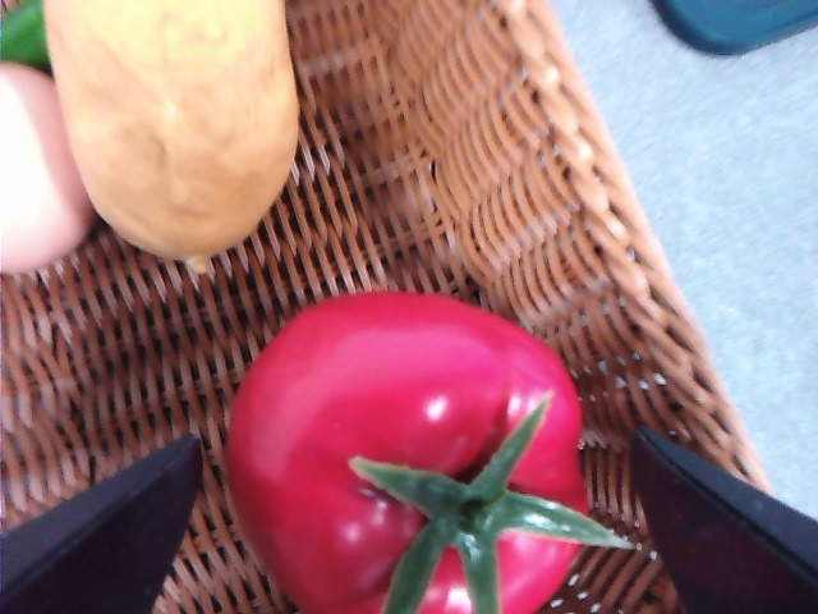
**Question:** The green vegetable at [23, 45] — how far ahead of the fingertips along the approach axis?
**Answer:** About 8.2 cm.

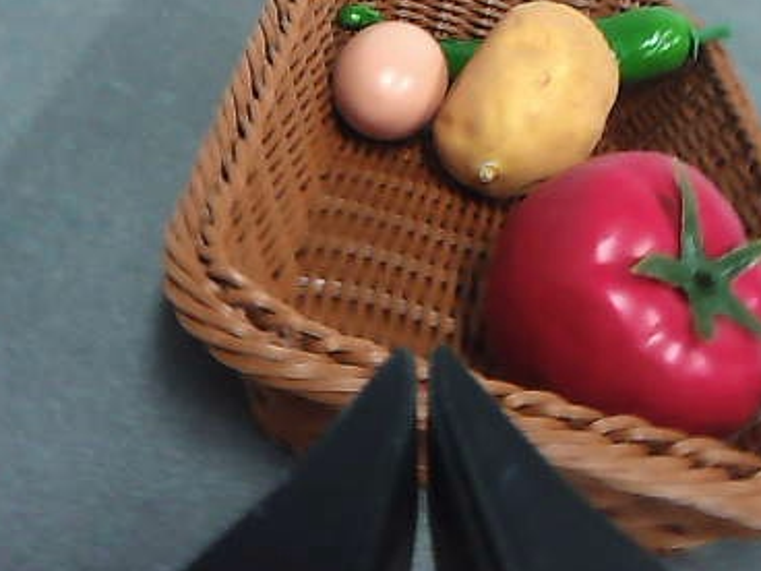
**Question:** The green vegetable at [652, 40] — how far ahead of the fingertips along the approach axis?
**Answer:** About 29.6 cm.

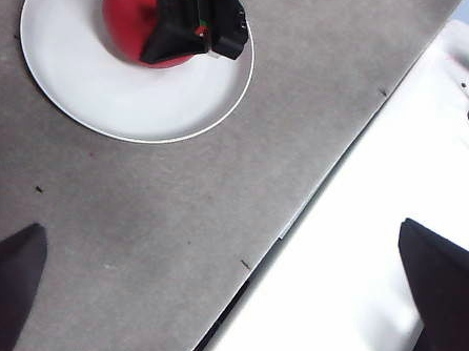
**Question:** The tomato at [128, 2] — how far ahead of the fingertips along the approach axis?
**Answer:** About 24.9 cm.

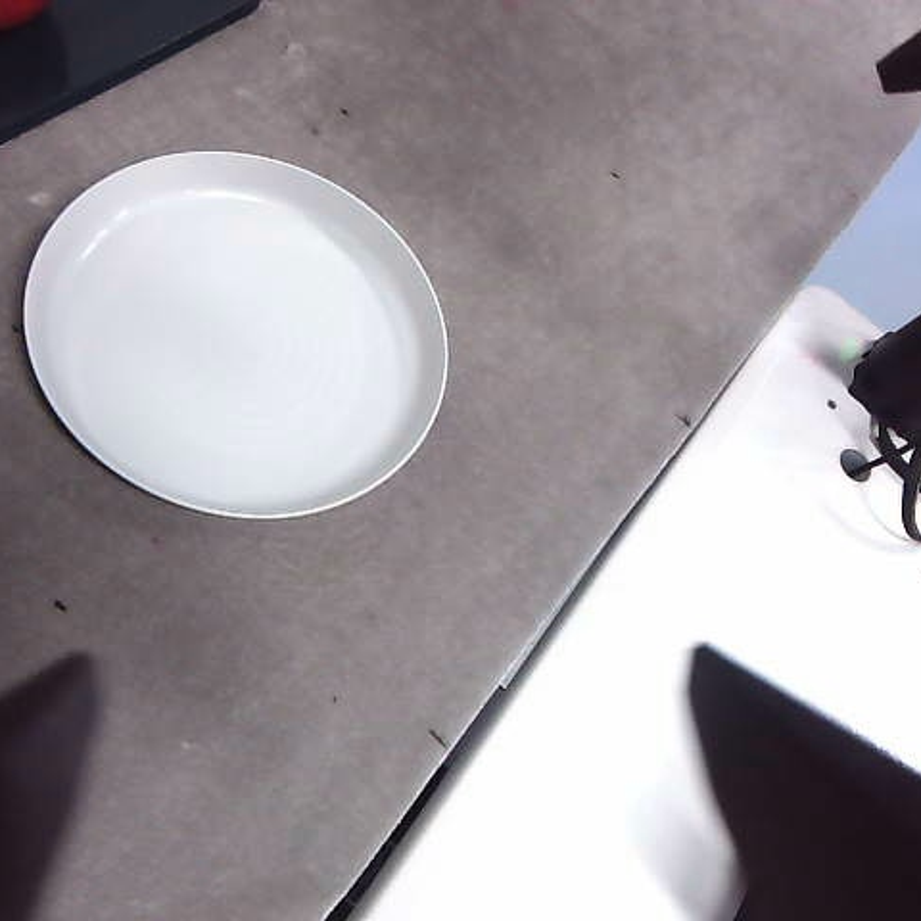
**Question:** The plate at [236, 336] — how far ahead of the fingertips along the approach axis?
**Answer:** About 29.2 cm.

